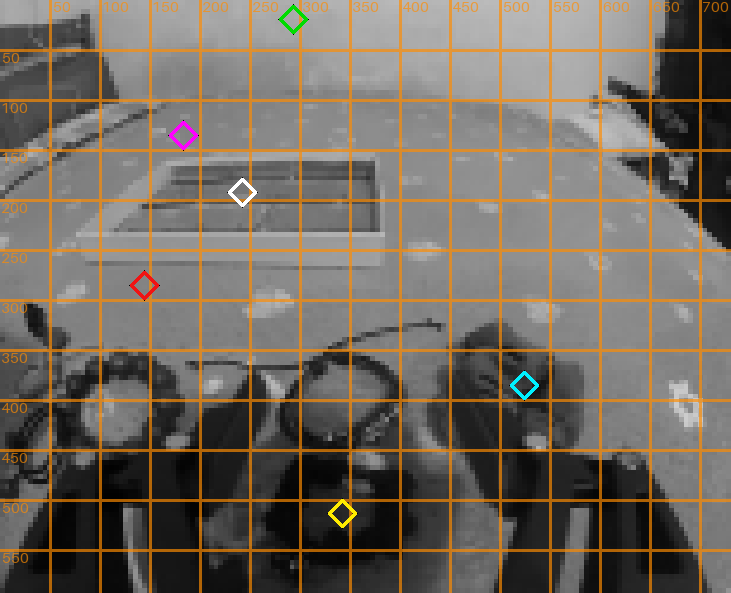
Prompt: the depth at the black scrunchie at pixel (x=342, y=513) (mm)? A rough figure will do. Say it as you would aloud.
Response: one hundred forty millimetres

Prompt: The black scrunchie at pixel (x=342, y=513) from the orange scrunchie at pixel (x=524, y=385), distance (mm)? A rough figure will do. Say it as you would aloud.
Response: one hundred eleven millimetres

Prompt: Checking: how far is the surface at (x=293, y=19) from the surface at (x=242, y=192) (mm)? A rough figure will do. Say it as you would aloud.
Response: one thousand two hundred forty-nine millimetres

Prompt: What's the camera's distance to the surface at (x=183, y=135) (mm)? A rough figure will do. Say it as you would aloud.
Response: seven hundred two millimetres

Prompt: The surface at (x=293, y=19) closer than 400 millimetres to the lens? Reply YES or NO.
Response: NO

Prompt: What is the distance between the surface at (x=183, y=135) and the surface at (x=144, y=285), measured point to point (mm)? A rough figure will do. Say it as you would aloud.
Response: six hundred forty-five millimetres

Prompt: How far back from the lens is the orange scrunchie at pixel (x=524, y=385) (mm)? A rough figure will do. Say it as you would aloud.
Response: one hundred sixty-one millimetres

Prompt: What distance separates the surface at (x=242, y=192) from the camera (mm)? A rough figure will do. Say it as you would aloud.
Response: four hundred nineteen millimetres

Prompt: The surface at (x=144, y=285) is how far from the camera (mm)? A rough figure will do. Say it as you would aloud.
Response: two hundred sixty-two millimetres

